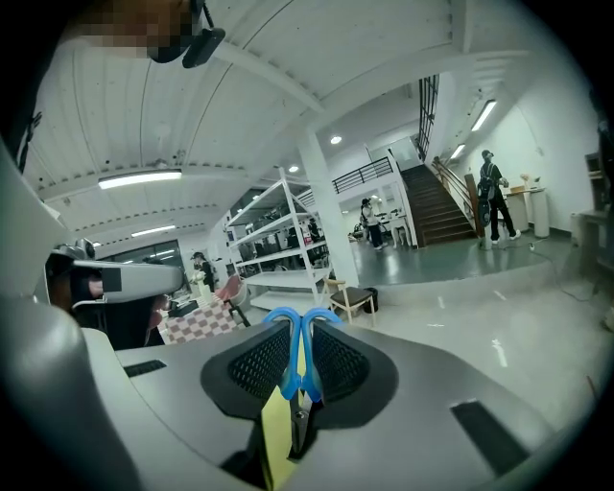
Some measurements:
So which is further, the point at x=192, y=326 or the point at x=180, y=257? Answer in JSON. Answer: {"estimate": "point at x=180, y=257"}
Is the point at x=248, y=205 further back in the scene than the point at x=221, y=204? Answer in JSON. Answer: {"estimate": false}
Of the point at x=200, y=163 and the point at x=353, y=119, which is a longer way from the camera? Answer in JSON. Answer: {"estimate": "point at x=353, y=119"}
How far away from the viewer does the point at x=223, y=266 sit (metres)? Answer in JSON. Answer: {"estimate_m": 4.76}
